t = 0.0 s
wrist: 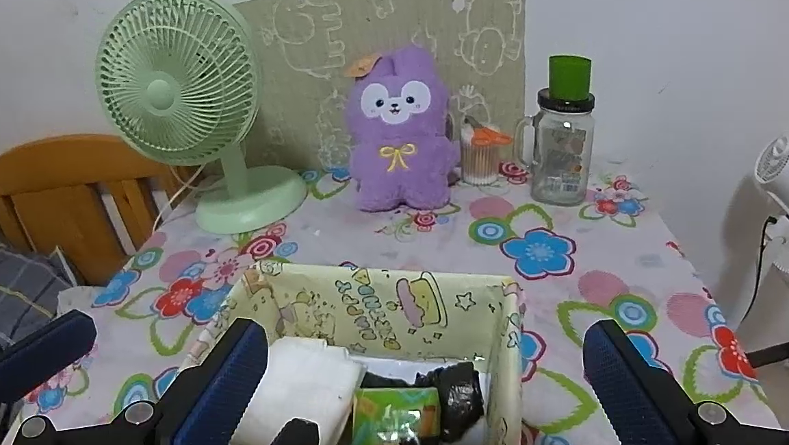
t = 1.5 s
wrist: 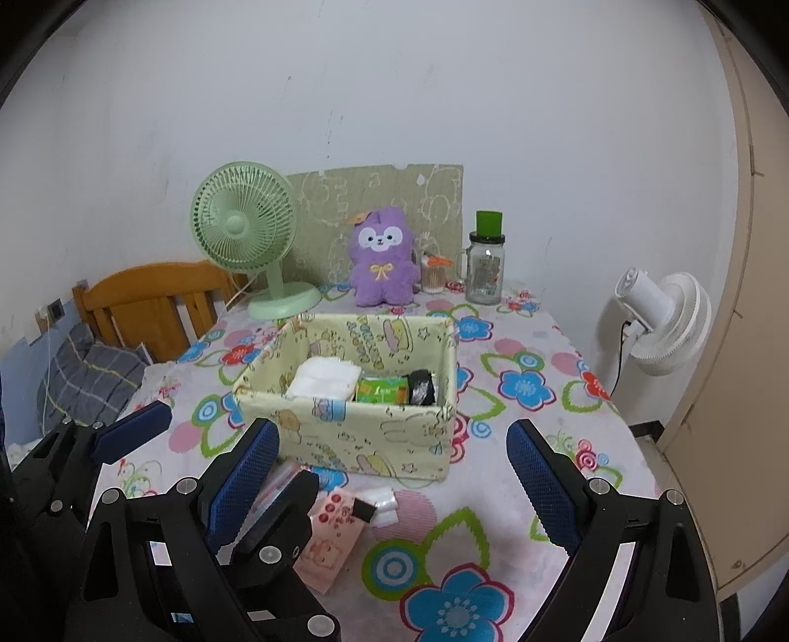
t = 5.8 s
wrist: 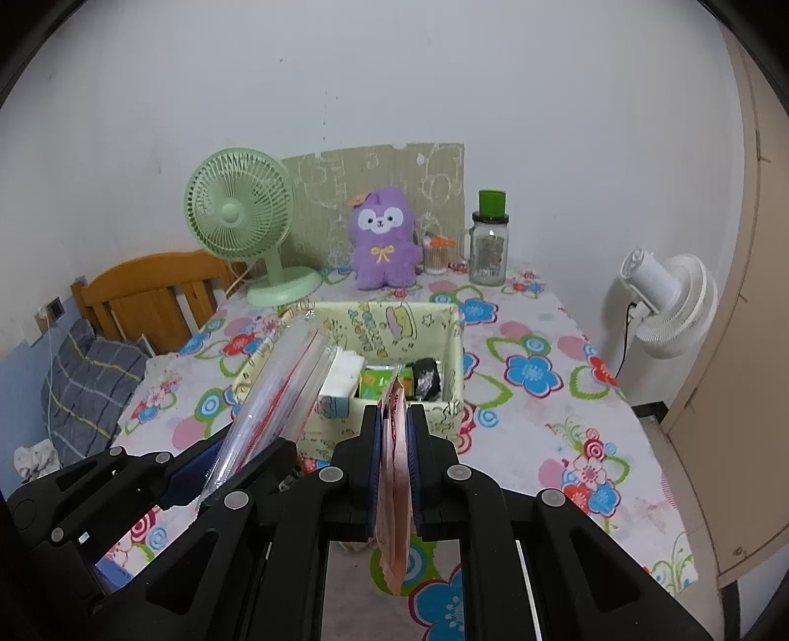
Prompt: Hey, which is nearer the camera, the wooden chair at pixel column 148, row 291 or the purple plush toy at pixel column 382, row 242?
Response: Between the wooden chair at pixel column 148, row 291 and the purple plush toy at pixel column 382, row 242, the one closer to the camera is the purple plush toy.

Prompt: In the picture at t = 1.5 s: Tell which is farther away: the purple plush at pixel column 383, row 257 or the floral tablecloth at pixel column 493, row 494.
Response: Of the purple plush at pixel column 383, row 257 and the floral tablecloth at pixel column 493, row 494, the one farther from the camera is the purple plush.

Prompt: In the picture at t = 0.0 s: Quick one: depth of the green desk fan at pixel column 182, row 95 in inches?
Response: The range from the camera to the green desk fan at pixel column 182, row 95 is 15.0 inches.

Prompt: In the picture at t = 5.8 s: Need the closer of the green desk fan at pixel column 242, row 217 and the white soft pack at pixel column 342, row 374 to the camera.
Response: Between the green desk fan at pixel column 242, row 217 and the white soft pack at pixel column 342, row 374, the lens is nearest to the white soft pack.

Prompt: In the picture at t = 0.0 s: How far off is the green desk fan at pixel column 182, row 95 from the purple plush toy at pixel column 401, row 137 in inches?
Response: The actual distance between the purple plush toy at pixel column 401, row 137 and the green desk fan at pixel column 182, row 95 is close to 10.4 inches.

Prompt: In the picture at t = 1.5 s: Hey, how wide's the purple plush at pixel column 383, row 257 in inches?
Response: The purple plush at pixel column 383, row 257 is approximately 5.0 inches in width.

